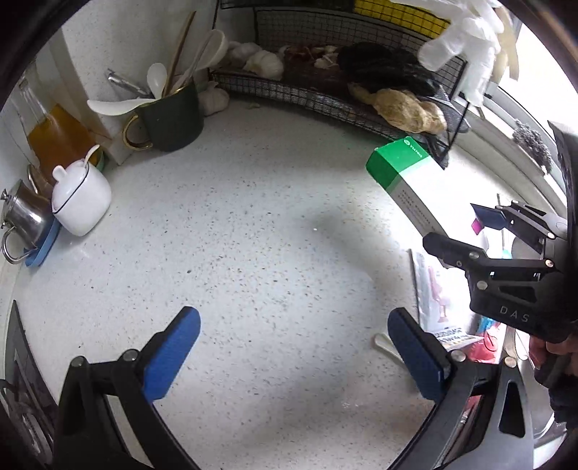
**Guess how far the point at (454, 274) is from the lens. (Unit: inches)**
7.5

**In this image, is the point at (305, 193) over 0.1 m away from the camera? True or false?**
True.

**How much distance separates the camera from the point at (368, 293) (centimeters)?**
18.3

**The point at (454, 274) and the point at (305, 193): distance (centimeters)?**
18.5

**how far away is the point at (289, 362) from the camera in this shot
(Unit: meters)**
0.158

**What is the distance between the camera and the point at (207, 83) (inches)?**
10.5

